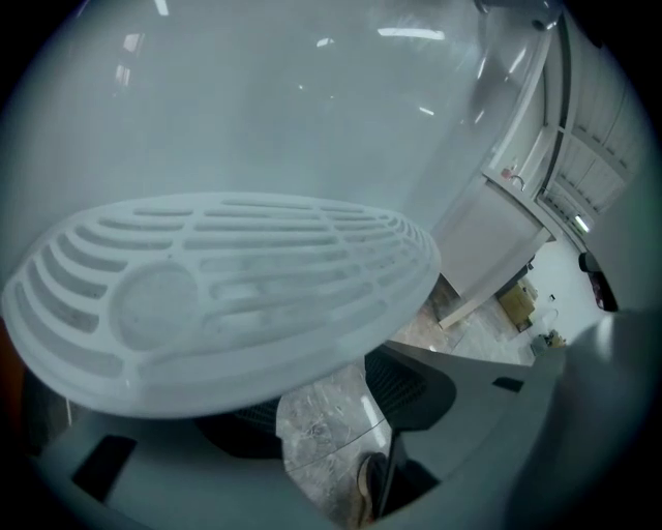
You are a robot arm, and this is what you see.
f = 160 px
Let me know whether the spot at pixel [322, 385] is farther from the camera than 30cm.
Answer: yes
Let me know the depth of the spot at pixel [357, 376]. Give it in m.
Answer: It's roughly 0.448m from the lens.
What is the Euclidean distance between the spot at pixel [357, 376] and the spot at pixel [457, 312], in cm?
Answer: Straight line: 67.3cm.
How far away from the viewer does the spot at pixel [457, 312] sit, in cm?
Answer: The spot at pixel [457, 312] sits about 69.4cm away.
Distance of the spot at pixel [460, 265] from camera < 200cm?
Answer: yes
